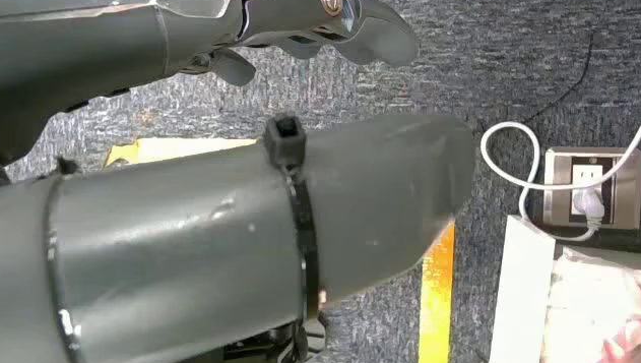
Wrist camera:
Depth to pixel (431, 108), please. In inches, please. The depth is 22.9 inches.
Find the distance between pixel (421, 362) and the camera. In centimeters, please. Depth: 61.9 centimeters.
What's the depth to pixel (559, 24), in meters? It's 0.541 meters away.
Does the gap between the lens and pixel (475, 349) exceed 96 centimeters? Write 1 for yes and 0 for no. 0
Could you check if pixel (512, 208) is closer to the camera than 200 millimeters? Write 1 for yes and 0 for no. 0
